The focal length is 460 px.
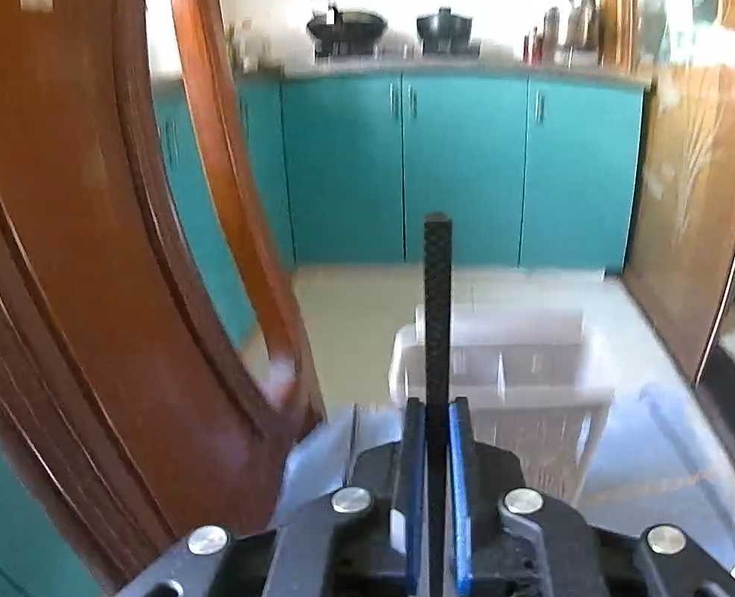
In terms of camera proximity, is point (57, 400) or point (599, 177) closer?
point (57, 400)

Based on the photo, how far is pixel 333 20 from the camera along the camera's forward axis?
4.630 feet

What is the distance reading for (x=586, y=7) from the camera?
139.6 centimetres

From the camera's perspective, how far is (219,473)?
25.0 centimetres

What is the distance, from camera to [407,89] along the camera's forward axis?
1389 millimetres

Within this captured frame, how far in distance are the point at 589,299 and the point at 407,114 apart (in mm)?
896

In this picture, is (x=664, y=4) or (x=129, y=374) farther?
(x=664, y=4)

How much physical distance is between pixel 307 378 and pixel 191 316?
17.2 centimetres

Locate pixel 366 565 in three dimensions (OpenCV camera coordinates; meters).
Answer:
(-0.002, 0.043, 0.065)

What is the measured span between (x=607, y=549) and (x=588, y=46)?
1998 millimetres

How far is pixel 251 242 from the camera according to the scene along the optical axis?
35.5cm

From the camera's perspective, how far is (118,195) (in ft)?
0.671

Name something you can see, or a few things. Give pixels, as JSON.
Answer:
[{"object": "glass worktop", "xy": [687, 476]}]

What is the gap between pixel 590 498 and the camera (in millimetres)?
327

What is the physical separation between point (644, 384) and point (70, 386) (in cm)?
125.2

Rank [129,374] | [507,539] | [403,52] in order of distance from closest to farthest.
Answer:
[507,539]
[129,374]
[403,52]

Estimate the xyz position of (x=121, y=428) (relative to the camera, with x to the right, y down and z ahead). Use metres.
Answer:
(-0.113, 0.057, 0.181)

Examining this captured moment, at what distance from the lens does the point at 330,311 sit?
4.889 ft
